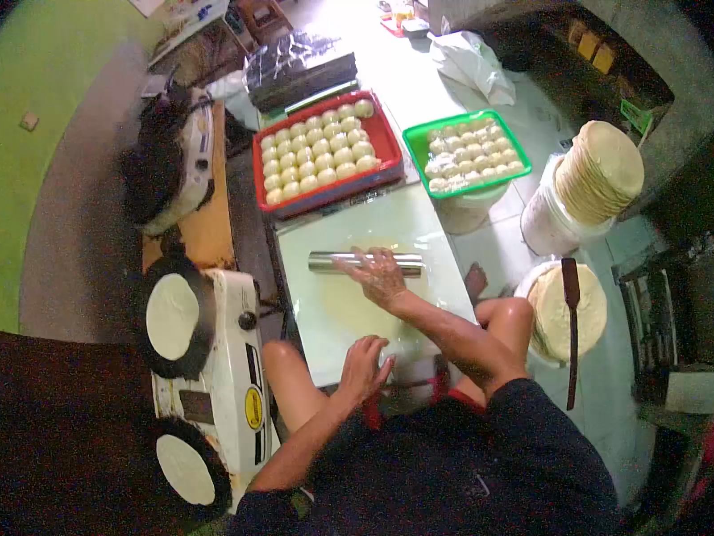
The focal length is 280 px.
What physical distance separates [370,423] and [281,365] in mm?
264

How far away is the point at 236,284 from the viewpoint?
64.0 centimetres

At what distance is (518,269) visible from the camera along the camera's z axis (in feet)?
3.41

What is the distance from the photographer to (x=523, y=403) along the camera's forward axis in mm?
281

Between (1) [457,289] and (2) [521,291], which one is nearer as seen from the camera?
(1) [457,289]

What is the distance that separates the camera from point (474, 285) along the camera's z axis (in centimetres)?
102.1

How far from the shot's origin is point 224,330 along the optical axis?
591 mm

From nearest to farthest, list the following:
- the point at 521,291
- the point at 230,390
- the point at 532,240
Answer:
the point at 230,390
the point at 521,291
the point at 532,240

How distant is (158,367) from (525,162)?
1240 mm

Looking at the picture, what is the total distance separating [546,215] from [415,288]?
563mm

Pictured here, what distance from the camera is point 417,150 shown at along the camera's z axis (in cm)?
76.9

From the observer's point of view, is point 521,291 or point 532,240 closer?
point 521,291

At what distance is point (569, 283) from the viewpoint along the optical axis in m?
0.53

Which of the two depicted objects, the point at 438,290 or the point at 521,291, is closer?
the point at 438,290

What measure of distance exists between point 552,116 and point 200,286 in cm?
174.0

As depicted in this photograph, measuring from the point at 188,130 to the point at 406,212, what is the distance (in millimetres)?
872

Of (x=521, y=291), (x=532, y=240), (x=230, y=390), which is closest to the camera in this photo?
(x=230, y=390)

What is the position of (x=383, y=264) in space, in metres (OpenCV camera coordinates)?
(0.053, -0.006, 0.548)

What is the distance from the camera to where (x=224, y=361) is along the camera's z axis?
578 mm

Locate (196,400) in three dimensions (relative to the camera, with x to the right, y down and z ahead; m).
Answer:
(-0.415, 0.348, 0.565)

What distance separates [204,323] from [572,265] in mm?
934

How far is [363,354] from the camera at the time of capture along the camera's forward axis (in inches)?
20.41

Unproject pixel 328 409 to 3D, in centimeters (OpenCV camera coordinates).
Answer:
(-5.2, 26.0, 45.7)
